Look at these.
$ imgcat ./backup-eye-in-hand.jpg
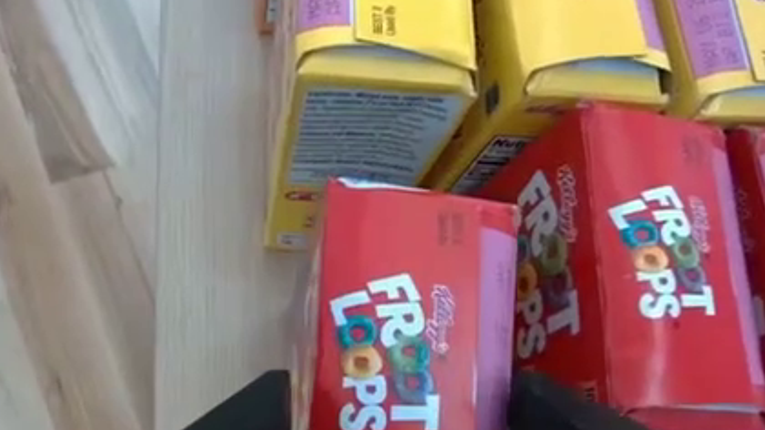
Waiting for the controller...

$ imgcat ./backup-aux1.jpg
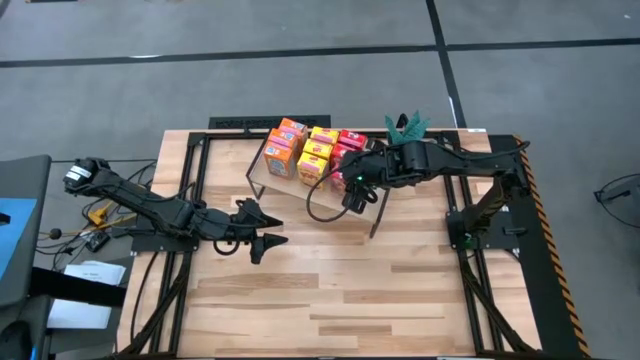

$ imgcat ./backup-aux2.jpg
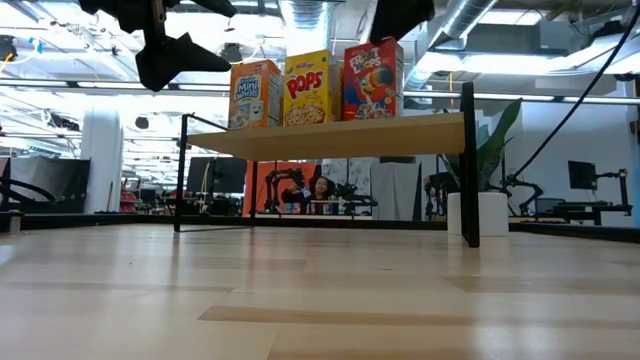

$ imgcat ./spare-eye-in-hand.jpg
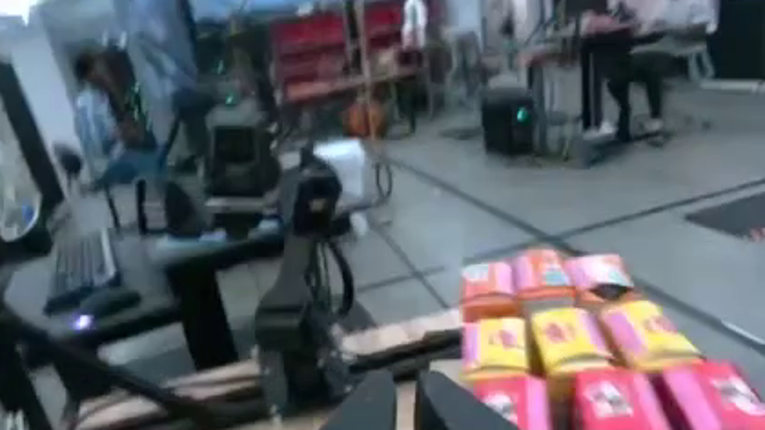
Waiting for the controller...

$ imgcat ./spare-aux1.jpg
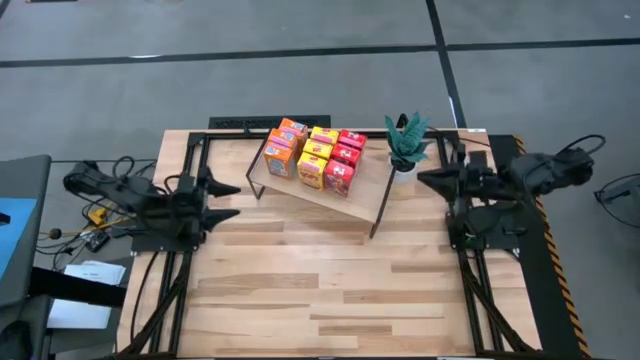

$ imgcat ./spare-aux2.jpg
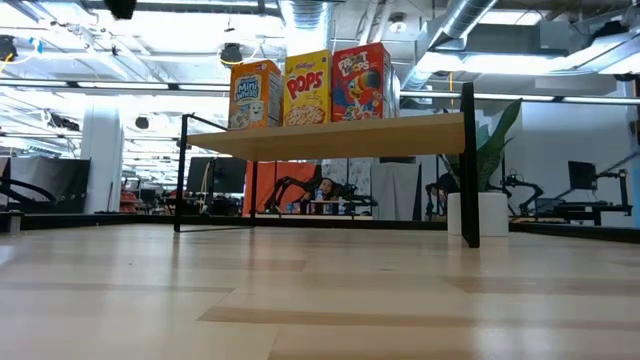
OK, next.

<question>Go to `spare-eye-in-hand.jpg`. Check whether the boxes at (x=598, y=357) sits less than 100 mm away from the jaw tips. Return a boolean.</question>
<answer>False</answer>
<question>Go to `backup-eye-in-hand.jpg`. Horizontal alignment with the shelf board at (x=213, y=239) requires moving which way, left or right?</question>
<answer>Left.</answer>
